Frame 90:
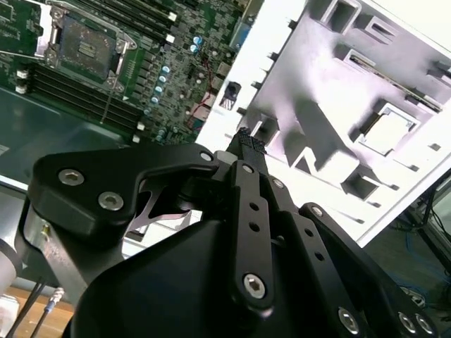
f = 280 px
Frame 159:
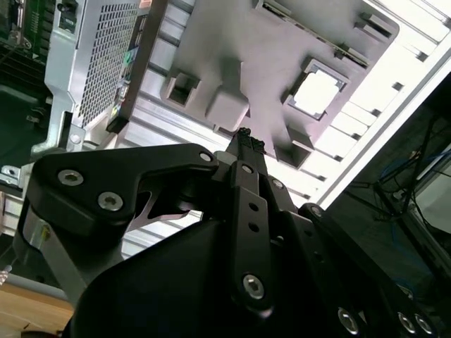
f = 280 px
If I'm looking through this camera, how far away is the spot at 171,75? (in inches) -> 13.7
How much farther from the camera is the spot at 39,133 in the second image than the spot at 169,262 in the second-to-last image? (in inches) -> 9.5
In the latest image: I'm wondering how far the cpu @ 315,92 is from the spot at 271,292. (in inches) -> 12.3
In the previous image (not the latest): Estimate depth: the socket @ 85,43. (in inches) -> 12.5
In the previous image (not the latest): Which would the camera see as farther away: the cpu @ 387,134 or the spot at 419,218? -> spot at 419,218
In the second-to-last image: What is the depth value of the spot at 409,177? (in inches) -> 16.6
